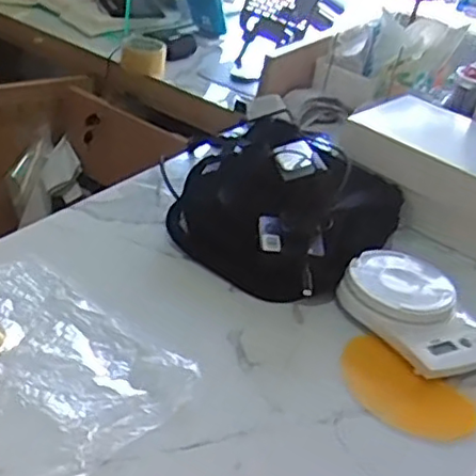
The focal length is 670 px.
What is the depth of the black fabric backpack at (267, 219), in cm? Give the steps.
Edges: (162, 167), (337, 283)
Actual size ≈ 28.4 cm
Size in the image = √((337 - 162)² + (283 - 167)²) = 210 px
Distance = focal length · actual size / size in the image = 670 · 28.4 / 210 = 90.6 cm
